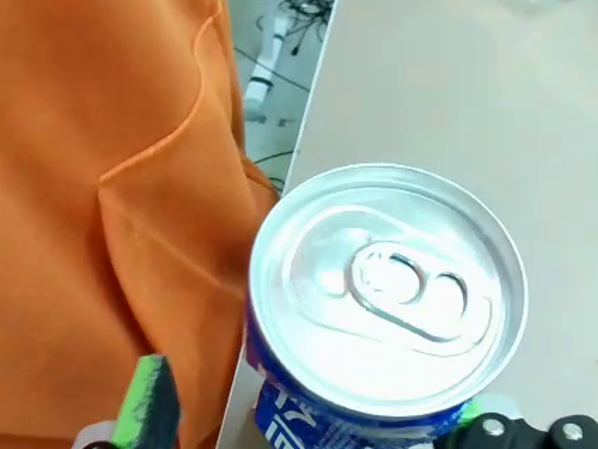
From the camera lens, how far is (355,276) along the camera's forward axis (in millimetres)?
98

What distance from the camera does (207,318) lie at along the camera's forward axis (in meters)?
0.20

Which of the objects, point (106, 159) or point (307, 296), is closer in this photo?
point (307, 296)

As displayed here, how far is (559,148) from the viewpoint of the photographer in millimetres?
284

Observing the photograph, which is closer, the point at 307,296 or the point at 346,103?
the point at 307,296

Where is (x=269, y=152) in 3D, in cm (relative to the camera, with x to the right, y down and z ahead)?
(-8.2, -20.2, 142.2)

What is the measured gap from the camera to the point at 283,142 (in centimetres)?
144.4

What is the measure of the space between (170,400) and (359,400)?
0.06 meters

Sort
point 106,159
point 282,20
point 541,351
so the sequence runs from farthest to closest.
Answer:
1. point 282,20
2. point 541,351
3. point 106,159

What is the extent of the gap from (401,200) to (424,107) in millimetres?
203

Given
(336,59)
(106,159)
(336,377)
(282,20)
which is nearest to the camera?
(336,377)

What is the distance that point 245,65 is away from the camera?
161.8 centimetres

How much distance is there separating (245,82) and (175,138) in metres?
1.47

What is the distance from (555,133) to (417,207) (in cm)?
23.5

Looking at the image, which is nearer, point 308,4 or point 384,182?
point 384,182

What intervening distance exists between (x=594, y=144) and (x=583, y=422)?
252mm

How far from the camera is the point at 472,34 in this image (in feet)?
1.10

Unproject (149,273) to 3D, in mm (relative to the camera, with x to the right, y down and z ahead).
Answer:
(-53, 18, 176)

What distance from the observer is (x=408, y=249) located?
10.2 cm

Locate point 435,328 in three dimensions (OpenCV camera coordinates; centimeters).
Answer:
(2.6, 2.0, 9.4)

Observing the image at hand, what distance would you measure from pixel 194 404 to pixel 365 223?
4.97 inches

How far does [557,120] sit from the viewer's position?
0.975ft

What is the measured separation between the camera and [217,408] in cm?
20.3
